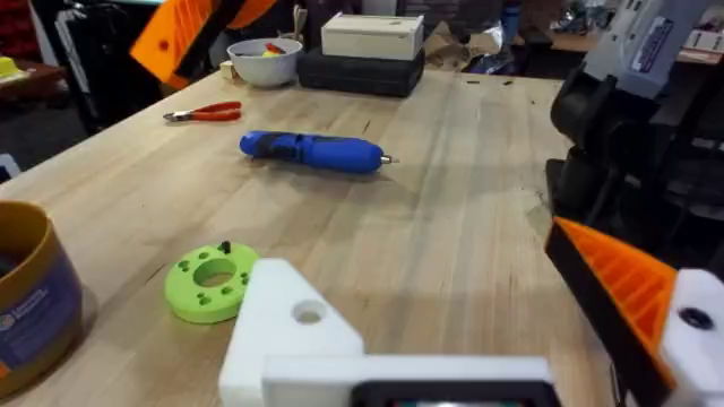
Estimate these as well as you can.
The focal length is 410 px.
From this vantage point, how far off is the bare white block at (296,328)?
116 mm
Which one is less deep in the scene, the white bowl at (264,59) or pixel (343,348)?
Pixel (343,348)
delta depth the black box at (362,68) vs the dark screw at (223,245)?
380 mm
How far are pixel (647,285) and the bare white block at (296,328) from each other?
129 mm
